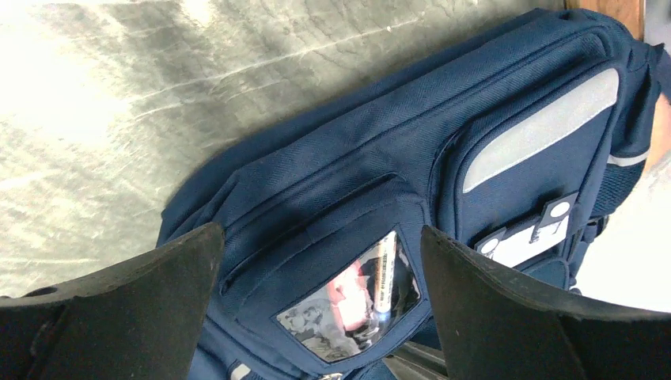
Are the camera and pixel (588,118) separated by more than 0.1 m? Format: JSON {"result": true}
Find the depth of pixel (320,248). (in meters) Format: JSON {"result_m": 0.161}
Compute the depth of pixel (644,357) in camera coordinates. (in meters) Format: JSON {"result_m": 0.046}
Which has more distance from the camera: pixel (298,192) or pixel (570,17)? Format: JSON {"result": "pixel (570,17)"}
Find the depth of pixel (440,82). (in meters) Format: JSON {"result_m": 0.167}
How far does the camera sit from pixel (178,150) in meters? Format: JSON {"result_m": 0.186}
